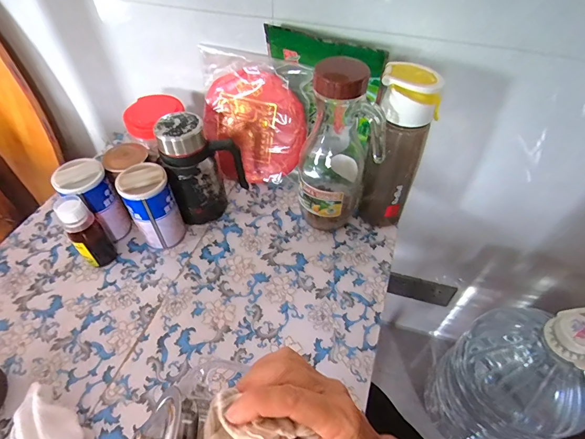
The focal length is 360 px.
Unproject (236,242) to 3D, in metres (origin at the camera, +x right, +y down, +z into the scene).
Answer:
(-0.088, 0.036, 0.563)

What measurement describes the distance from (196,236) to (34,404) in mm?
284

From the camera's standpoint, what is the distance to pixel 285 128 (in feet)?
1.90

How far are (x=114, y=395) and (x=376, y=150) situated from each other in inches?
17.03

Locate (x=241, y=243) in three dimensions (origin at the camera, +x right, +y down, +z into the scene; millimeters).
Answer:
(-80, 38, 561)

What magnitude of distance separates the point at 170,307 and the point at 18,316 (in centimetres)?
20.4

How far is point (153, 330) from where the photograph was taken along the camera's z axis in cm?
47.0

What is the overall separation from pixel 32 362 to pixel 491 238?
2.460 ft

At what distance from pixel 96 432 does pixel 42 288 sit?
22.8 cm

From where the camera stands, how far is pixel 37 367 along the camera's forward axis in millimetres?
439

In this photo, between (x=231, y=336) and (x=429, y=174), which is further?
(x=429, y=174)

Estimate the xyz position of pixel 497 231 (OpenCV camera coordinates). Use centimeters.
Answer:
(38.1, 2.3, 66.7)

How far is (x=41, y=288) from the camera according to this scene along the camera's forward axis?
0.51 m

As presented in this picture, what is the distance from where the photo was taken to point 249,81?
55.5 centimetres

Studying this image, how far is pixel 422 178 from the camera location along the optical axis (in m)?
0.62

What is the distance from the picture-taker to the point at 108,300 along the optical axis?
1.637ft

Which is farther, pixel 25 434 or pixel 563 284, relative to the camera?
pixel 563 284

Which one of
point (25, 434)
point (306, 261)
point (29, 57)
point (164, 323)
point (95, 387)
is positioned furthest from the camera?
point (29, 57)

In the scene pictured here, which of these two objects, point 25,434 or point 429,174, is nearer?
point 25,434

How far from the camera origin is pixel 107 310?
488mm

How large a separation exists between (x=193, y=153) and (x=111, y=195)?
0.13 meters

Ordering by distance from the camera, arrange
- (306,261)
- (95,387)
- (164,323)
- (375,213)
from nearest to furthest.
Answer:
(95,387), (164,323), (306,261), (375,213)

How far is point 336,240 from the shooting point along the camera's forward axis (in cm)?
56.6
